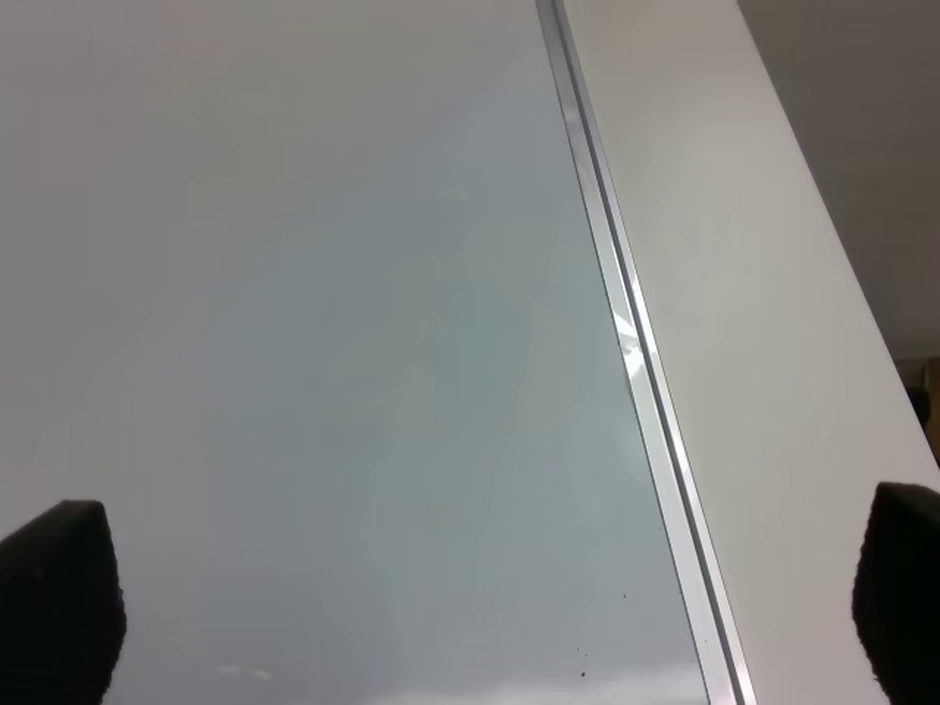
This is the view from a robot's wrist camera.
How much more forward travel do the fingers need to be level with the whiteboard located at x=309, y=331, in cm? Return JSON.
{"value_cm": 31.7}

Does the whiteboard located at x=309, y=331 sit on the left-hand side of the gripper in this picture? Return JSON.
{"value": true}

